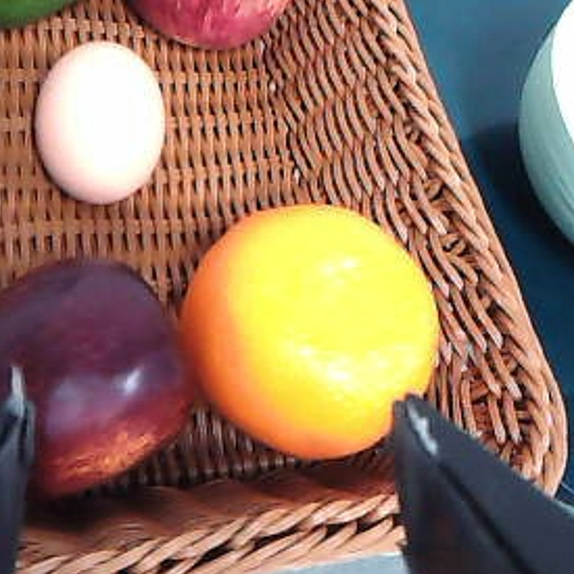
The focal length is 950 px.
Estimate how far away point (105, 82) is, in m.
0.314
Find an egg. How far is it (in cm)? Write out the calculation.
Pixel: (99, 105)
Opposite edges: (99, 42), (99, 203)
Apparent size = 203 - 42 = 161 px
Physical size ≈ 5.5 cm
Depth = focal length · physical size / apparent size = 950 · 5.5 / 161 = 32.5 cm
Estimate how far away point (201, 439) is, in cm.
30.1
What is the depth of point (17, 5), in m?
0.336
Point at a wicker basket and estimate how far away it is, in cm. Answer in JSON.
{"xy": [322, 111], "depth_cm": 36.5}
